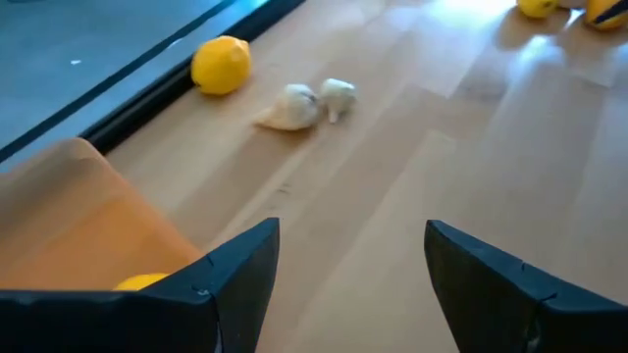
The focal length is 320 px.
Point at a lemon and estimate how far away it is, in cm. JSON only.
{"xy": [221, 60], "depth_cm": 31.4}
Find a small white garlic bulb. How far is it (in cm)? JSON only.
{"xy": [339, 94], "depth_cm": 31.1}
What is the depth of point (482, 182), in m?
0.29
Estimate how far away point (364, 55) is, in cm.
38.1
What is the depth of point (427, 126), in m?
0.32
